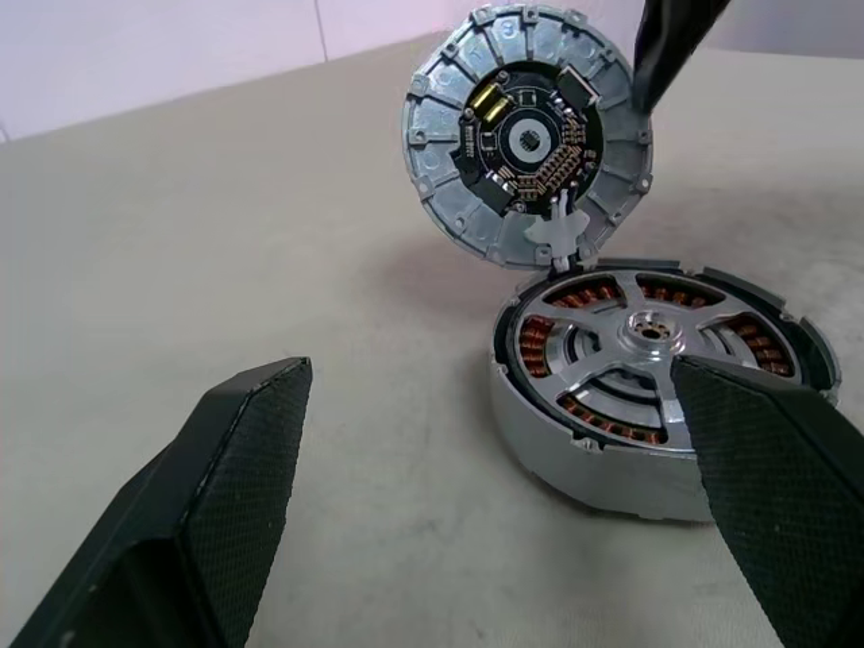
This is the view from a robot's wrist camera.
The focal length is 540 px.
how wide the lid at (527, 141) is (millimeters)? 84 millimeters.
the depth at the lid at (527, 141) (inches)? 7.1 inches.
